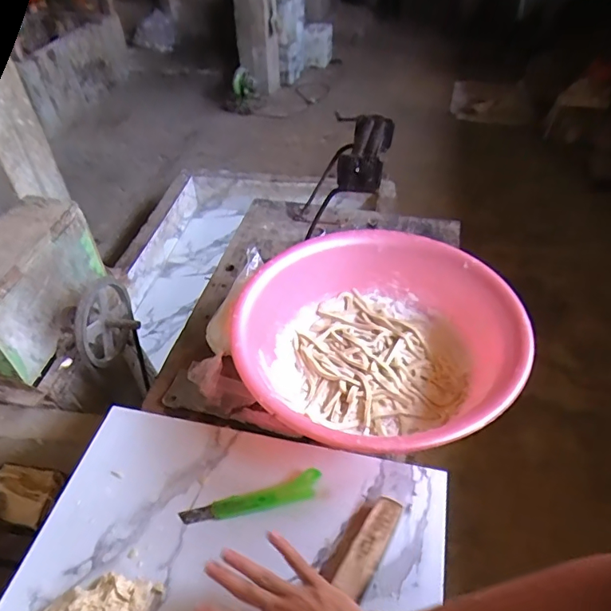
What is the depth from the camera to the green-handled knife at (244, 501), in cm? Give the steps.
Edge pixels: (184, 524), (320, 477)
True span parallel to the image plane ≈ 18.6 cm
Span in the image = √((320 − 184)² + (524 − 477)²) = 144 px
Focal length ≈ 480 px
Distance from the camera = focal length × true span / span in the image = 480 × 18.6 / 144 = 62.0 cm
